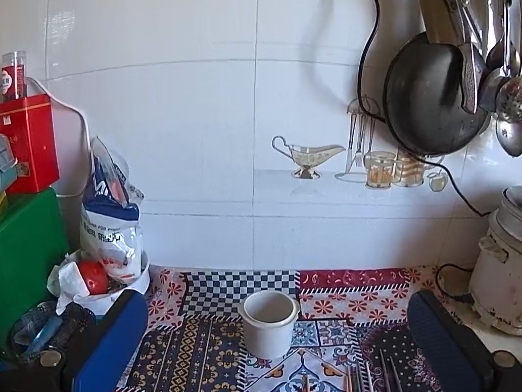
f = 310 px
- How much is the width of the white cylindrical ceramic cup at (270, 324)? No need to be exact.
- It's about 85 mm across.
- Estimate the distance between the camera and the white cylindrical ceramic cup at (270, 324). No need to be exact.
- It's about 449 mm away.
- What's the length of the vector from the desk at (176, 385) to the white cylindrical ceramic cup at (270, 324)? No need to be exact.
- Around 187 mm, point to point.
